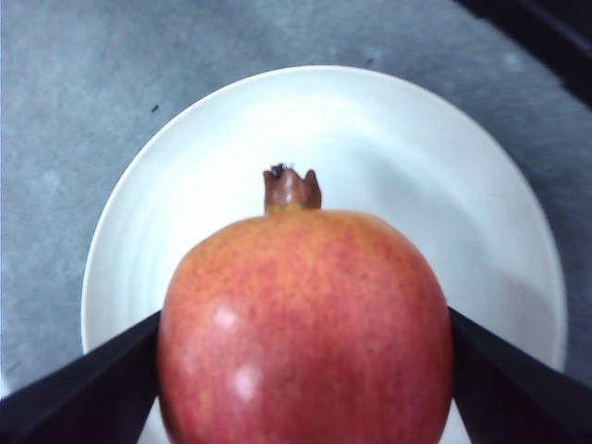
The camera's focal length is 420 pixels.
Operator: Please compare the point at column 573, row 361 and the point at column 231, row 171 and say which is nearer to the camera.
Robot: point at column 573, row 361
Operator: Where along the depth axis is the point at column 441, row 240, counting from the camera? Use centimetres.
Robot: 19.1
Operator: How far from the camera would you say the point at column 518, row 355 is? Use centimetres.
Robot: 9.4
